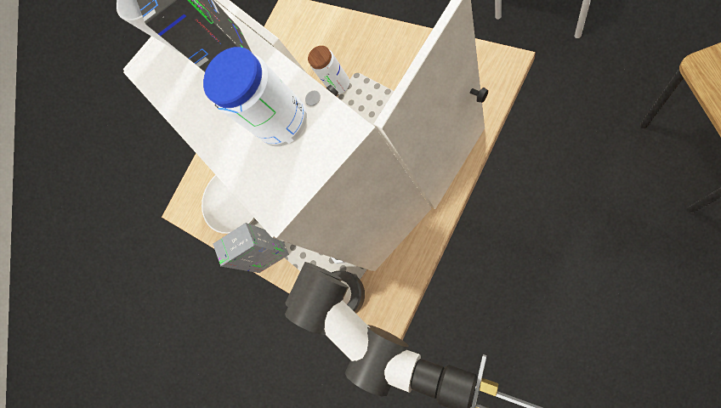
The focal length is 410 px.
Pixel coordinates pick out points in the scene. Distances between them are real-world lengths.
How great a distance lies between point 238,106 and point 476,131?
0.60 metres

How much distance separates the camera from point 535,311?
1.67 meters

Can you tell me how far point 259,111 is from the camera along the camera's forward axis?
1.621 feet

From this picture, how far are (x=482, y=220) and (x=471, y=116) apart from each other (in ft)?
3.50

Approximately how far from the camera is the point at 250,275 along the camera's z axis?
212.9cm

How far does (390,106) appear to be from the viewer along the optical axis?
21.48 inches

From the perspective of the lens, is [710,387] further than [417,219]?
Yes

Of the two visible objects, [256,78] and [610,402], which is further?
[610,402]

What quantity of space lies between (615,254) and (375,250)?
1.23 metres

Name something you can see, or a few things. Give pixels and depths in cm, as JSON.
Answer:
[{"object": "coin", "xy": [312, 98], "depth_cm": 58.7}, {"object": "box", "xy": [249, 249], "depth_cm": 91.2}, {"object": "jar", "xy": [254, 96], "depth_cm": 47.7}]

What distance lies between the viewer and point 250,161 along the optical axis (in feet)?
1.96

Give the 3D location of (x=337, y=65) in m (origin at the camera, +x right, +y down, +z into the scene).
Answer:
(-0.056, -0.347, 1.036)

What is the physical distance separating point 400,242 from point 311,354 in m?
1.18

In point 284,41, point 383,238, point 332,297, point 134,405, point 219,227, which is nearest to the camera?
point 332,297

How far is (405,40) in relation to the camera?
1098 mm

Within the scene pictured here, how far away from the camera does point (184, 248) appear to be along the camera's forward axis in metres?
2.31

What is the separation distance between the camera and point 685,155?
163.4 cm

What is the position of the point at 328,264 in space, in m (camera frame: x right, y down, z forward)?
(-0.078, 0.148, 1.009)
